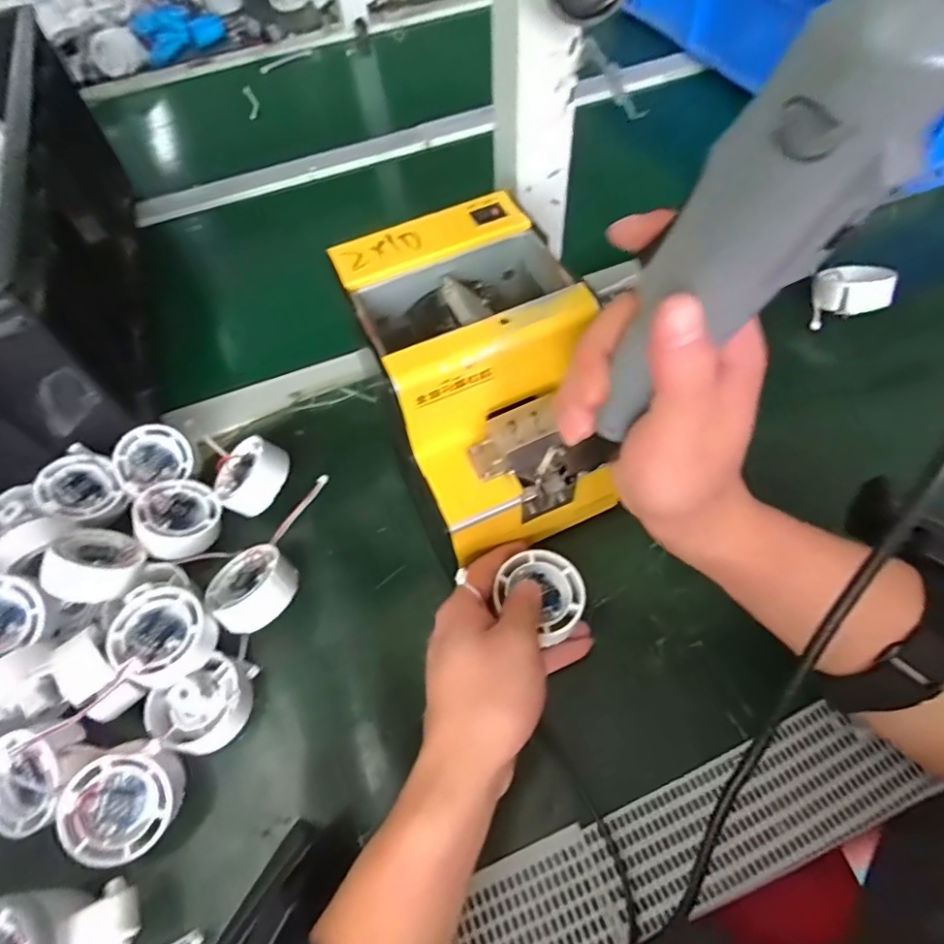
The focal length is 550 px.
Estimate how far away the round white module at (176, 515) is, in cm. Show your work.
Edges: (131, 520), (222, 520)
Actual span ≈ 6.5 cm
Span in pixels = 222 − 131 = 91 px
Distance from the camera = focal length × actual span ÷ span in pixels = 550 × 6.5 ÷ 91 = 39.3 cm
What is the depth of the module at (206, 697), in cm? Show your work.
Edges: (143, 705), (253, 705)
Actual span ≈ 6.5 cm
Span in pixels = 253 − 143 = 110 px
Distance from the camera = focal length × actual span ÷ span in pixels = 550 × 6.5 ÷ 110 = 32.5 cm
